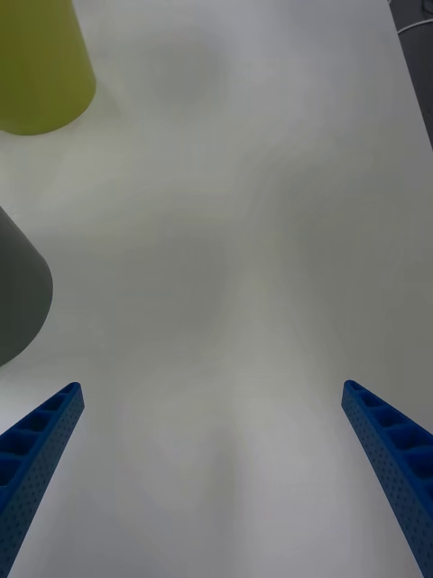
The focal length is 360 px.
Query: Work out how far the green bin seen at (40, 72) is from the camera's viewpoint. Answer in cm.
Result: 38.7 centimetres
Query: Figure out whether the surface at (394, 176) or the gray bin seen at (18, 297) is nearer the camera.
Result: the gray bin seen at (18, 297)
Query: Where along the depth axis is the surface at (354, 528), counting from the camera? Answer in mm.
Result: 280 millimetres
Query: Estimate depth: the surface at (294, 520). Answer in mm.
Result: 286 millimetres
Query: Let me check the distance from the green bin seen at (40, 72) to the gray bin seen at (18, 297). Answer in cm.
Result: 25.6 centimetres
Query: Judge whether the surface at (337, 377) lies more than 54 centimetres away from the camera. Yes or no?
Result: no
